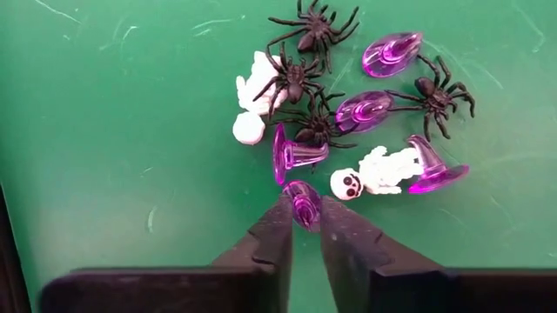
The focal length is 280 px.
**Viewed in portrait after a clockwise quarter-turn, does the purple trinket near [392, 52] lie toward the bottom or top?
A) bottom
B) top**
A

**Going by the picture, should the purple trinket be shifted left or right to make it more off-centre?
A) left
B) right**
B

